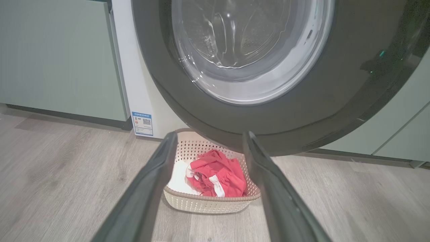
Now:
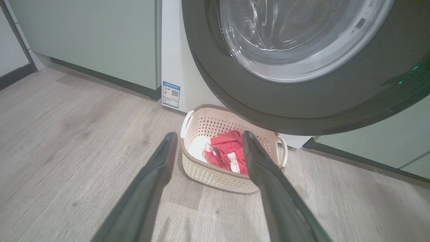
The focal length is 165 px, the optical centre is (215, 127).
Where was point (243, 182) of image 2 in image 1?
[229, 204]
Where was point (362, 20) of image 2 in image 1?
[311, 31]
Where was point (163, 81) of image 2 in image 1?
[132, 112]
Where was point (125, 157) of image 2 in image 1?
[102, 200]
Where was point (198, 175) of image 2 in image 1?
[182, 205]
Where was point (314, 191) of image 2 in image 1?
[301, 193]
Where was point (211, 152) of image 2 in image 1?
[193, 177]
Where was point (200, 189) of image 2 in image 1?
[188, 219]
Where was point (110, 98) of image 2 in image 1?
[77, 137]
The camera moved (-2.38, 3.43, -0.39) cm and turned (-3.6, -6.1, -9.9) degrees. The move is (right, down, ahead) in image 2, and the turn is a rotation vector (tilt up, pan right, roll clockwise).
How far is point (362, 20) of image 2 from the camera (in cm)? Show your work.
Same point in image 1: (311, 31)
Lens distortion: too large to triangulate
Depth by eye: about 36.7 cm
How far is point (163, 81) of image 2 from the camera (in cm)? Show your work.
Same point in image 1: (132, 112)
Lens distortion: small
With the camera's turn undone = (132, 112) rotated by (3.6, 6.1, 9.9) degrees = (157, 90)
Parallax in y = 90 - 81 = 9 px, too small to triangulate
Depth by eye: about 60.3 cm
